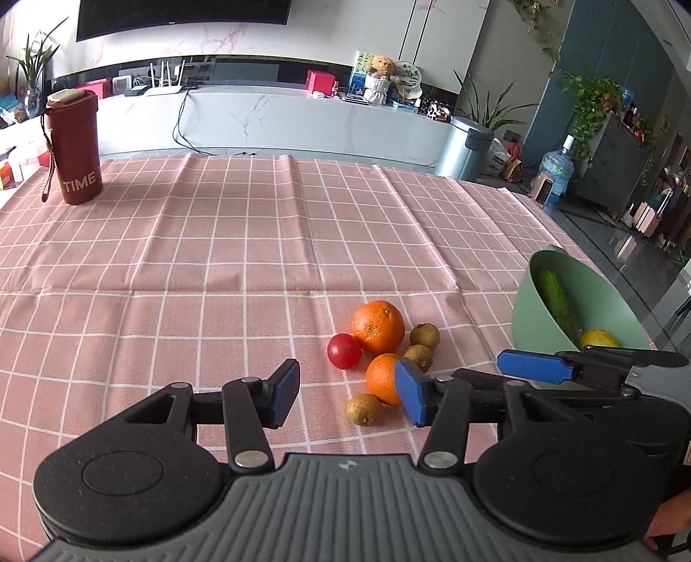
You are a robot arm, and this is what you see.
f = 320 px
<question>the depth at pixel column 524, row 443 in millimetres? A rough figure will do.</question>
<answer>59 mm</answer>
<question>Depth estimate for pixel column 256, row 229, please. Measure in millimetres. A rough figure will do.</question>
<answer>364 mm</answer>
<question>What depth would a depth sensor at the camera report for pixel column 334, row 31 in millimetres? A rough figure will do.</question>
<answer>1365 mm</answer>
